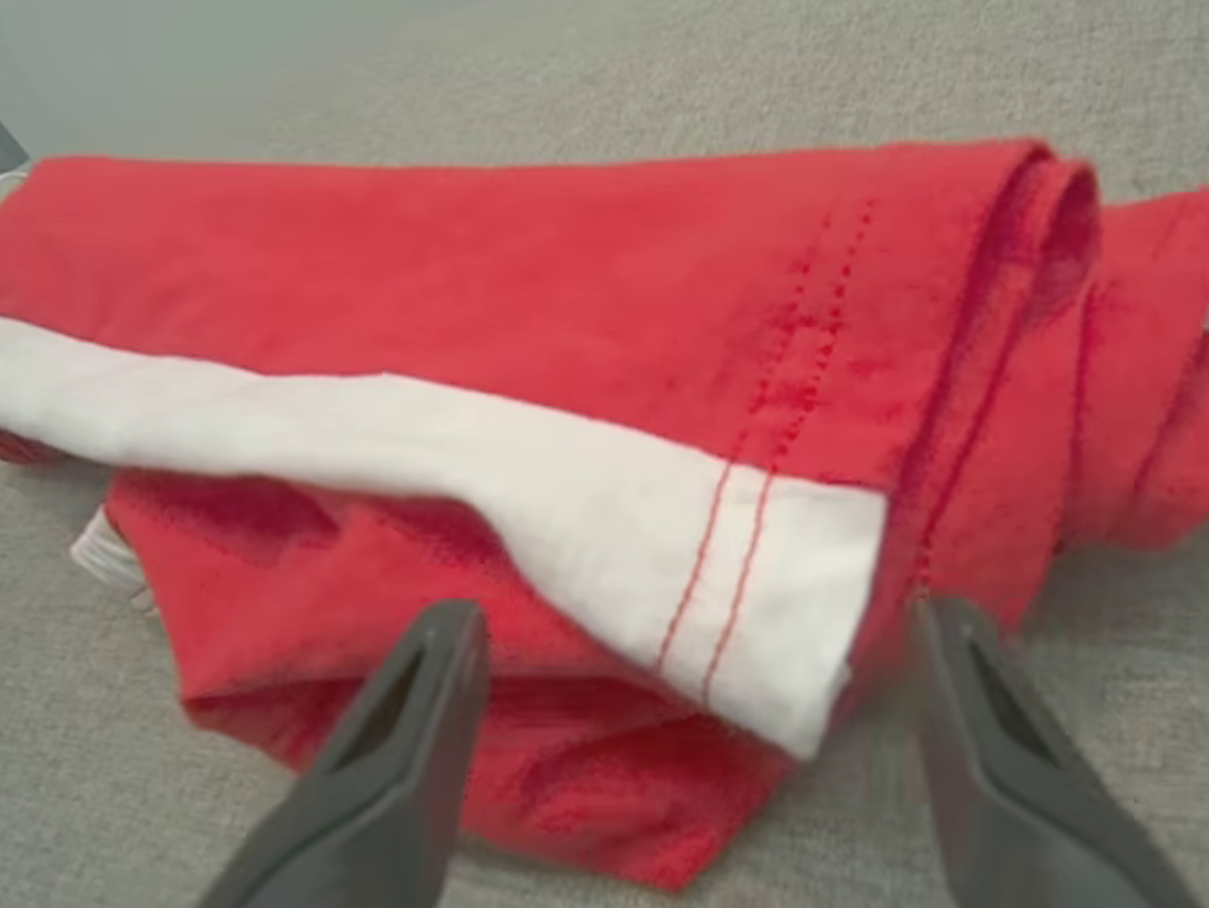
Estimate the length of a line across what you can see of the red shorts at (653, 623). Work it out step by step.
Real size ≈ 10.0 cm
Opposite edges: (645, 162), (659, 888)
Apparent size = √((659 - 645)² + (888 - 162)²) = 726 px
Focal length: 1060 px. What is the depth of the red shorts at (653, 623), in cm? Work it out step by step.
Depth = focal length × real size / apparent size = 1060 × 10.0 / 726 = 14.6 cm
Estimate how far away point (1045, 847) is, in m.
0.077
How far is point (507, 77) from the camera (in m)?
0.337
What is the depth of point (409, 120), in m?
0.345
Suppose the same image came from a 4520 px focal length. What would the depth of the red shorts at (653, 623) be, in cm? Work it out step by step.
Depth = focal length × real size / apparent size = 4520 × 10.0 / 726 = 62.3 cm
